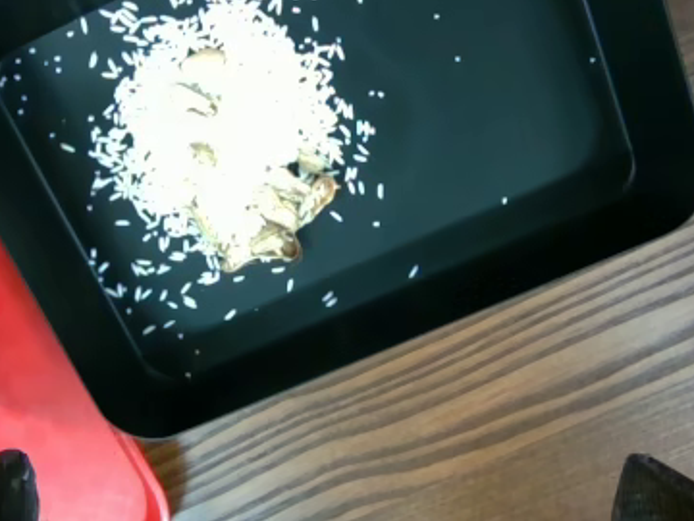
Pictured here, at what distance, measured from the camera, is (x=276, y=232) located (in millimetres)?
269

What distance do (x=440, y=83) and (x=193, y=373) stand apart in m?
0.176

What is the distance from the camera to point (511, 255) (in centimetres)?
28.7

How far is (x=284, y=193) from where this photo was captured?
0.875 feet

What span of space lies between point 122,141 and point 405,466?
0.683 ft

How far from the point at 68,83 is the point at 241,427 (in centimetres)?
17.9

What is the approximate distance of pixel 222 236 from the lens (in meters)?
0.276

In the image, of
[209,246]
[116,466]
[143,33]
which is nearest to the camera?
[143,33]

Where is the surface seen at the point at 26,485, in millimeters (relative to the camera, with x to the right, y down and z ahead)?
(-48, 34, 92)

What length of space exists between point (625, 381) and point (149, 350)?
233 mm

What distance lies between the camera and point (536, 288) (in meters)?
0.259

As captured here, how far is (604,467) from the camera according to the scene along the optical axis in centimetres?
32.4

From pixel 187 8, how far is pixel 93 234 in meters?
0.108

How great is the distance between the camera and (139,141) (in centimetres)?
26.9

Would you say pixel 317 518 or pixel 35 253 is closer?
pixel 35 253

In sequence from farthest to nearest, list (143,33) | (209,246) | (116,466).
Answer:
1. (116,466)
2. (209,246)
3. (143,33)

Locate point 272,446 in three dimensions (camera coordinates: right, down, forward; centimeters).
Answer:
(-3.8, 9.3, 31.4)

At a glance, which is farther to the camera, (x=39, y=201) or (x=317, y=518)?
(x=317, y=518)

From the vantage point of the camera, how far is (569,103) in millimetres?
275

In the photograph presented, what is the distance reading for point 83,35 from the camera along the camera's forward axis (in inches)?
10.17

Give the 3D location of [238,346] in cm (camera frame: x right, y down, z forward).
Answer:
(-5.2, 4.1, 29.7)

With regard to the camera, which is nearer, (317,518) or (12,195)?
(12,195)

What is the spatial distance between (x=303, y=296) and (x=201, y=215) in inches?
2.36
